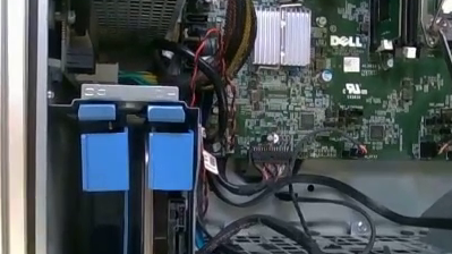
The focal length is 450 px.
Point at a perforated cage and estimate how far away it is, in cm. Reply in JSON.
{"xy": [137, 2], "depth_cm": 24.1}
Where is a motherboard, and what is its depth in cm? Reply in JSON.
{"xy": [394, 59], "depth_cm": 35.7}
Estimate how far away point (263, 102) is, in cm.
34.7
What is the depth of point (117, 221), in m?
0.34
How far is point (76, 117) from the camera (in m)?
0.21
